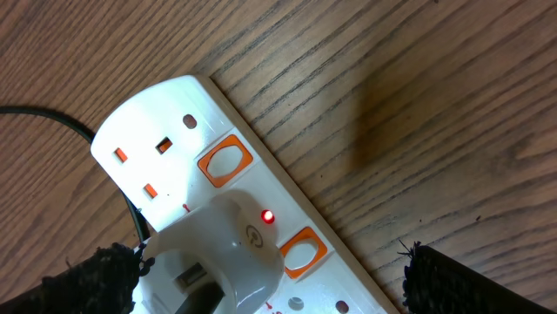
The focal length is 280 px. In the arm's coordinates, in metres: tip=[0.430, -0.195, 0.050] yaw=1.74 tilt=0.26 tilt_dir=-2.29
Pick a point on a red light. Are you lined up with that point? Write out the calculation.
Red light: pixel (267, 217)
Spot straight below the gripper: (289, 216)
Offset right in the image ≈ -0.010 m
Offset up in the image ≈ 0.000 m
Image right, in the arm's axes = (cos(yaw), sin(yaw)) = (cos(1.74), sin(1.74)) = (-0.168, 0.986)
Image up, in the arm's axes = (-sin(yaw), cos(yaw)) = (-0.986, -0.168)
Move = offset right · image right + offset up · image up = -0.010 · (-0.168, 0.986) + 0.000 · (-0.986, -0.168) = (0.002, -0.010) m
Goal = tip + move = (0.430, -0.195) + (0.002, -0.010) = (0.432, -0.205) m
Distance to move = √(0.002² + (-0.010)²) = 0.010 m
Lined up (within 0.02 m)? 0.010 < 0.02, so yes
